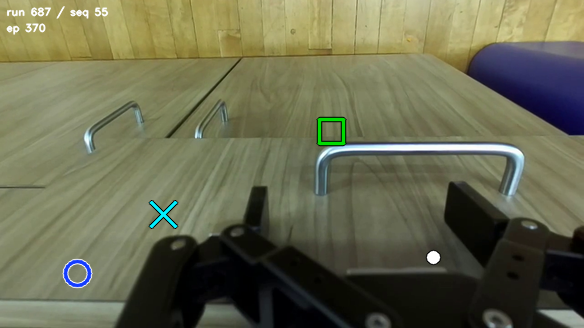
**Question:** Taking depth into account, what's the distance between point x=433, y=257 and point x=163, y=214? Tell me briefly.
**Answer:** About 13.1 centimetres, straight-line.

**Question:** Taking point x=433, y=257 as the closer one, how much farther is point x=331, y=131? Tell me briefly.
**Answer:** Point x=331, y=131 sits 24.0 centimetres further back.

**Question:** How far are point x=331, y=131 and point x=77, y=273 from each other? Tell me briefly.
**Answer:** 28.7 centimetres or so.

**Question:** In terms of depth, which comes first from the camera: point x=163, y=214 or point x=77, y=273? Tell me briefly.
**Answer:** Point x=77, y=273, it seems.

